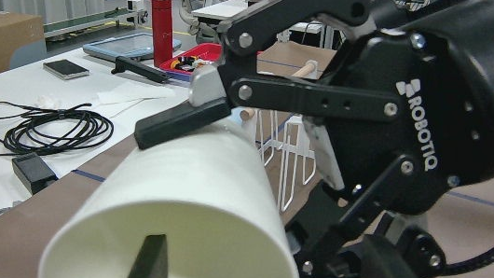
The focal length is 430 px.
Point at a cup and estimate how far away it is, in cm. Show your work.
Position in the image: (198, 188)
Opposite edges: (70, 219), (280, 219)
Apparent size = 280 - 70 = 210 px
Real size ≈ 7.2 cm
Depth = focal length · real size / apparent size = 430 · 7.2 / 210 = 14.7 cm
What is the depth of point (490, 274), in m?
0.53
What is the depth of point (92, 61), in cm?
144.5
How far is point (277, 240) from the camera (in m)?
0.14
